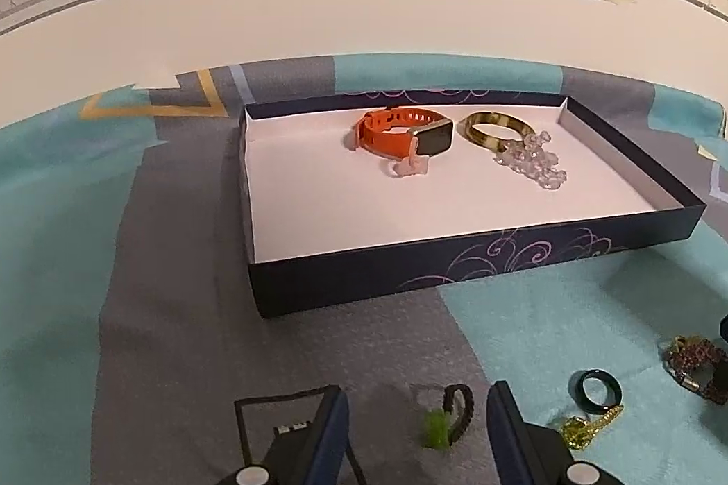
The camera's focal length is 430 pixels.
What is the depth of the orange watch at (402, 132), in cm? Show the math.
Actual span ≈ 7.0 cm
Edge pixels: (354, 132), (452, 132)
Span in pixels = 452 - 354 = 98 px
Distance from the camera = focal length × actual span / span in pixels = 430 × 7.0 / 98 = 30.7 cm
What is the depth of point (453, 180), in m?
0.281
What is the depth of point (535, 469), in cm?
7.8
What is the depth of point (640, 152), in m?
0.305
